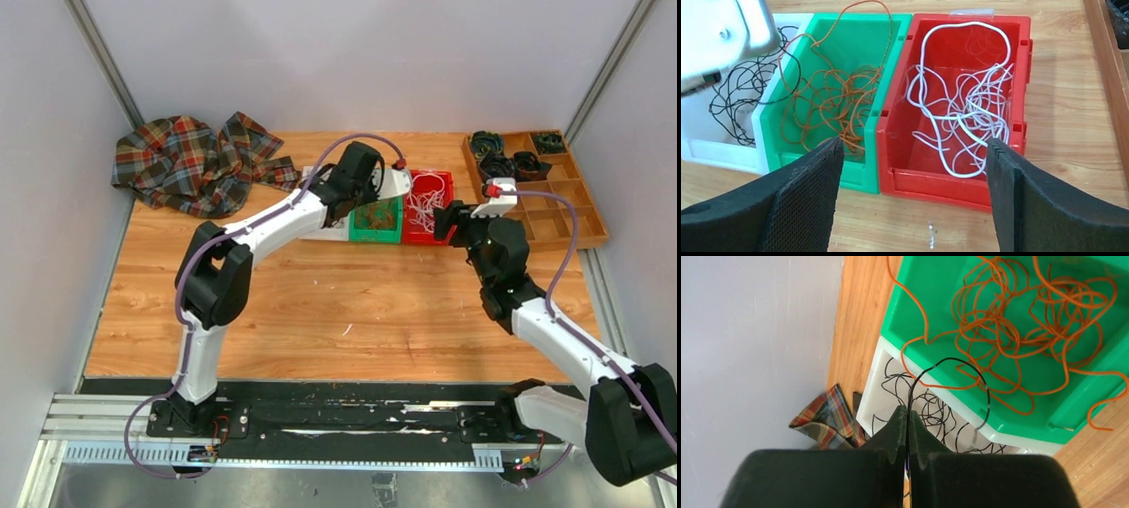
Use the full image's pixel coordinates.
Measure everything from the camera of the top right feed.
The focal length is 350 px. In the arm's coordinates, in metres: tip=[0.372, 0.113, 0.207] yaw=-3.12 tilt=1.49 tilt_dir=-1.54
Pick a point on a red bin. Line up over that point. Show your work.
Red bin: pixel (970, 20)
Where the gripper would land: (966, 249)
Error right in the image ≈ 0.025 m
Error up in the image ≈ 0.196 m
Image right, in the arm's axes = (cos(yaw), sin(yaw)) = (cos(-3.12), sin(-3.12)) = (-1.000, -0.022)
Image up, in the arm's axes = (-sin(yaw), cos(yaw)) = (0.022, -1.000)
Move = error right × image right + error up × image up = 0.025 × (-1.000, -0.022) + 0.196 × (0.022, -1.000) = (-0.021, -0.197) m
Target = tip + move = (0.372, 0.113) + (-0.021, -0.197) = (0.351, -0.084) m
Distance to move = √((-0.021)² + (-0.197)²) = 0.198 m
Lined up already (within 0.02 m)? 0.198 ≥ 0.02, so no
